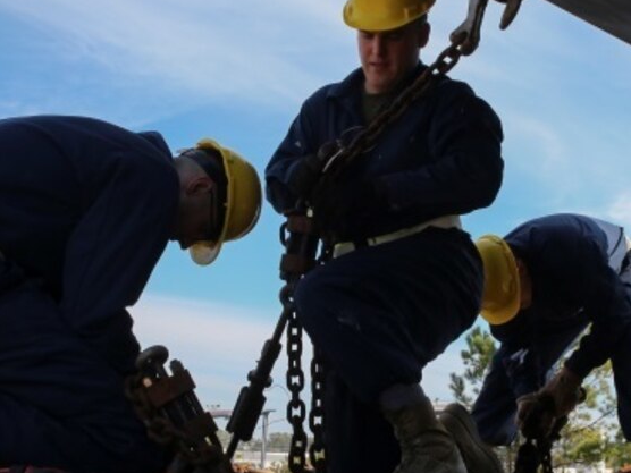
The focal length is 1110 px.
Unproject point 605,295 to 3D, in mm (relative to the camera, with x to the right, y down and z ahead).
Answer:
(1205, 245, 4525)

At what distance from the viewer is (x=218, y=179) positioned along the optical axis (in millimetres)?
3822

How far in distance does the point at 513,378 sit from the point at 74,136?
8.30 ft

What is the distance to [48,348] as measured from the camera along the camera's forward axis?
10.7 ft

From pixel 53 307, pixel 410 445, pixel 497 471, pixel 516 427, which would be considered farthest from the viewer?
pixel 516 427

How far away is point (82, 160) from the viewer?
3.40 metres

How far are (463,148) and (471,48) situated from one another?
0.37m

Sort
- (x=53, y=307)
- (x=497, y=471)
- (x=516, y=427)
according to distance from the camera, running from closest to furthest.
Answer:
1. (x=53, y=307)
2. (x=497, y=471)
3. (x=516, y=427)

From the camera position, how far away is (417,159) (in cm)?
326

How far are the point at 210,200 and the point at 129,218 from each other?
0.52 metres

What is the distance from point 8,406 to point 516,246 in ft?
7.28

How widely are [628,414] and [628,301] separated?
1.57ft

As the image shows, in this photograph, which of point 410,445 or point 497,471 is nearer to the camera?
point 410,445

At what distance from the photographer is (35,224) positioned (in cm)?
337

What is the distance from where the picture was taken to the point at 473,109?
3.15 m

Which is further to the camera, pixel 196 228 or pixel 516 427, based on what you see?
pixel 516 427

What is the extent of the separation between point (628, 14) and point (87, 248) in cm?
196

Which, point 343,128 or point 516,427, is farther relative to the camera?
point 516,427

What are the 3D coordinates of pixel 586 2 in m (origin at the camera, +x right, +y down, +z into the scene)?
(0.93, -0.80, 3.75)

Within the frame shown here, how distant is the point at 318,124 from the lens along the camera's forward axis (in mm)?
3527

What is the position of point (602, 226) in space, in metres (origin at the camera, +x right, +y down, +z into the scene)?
(1.24, -0.04, 4.72)

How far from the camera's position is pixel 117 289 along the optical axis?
10.6 feet

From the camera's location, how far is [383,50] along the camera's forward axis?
3.43 meters
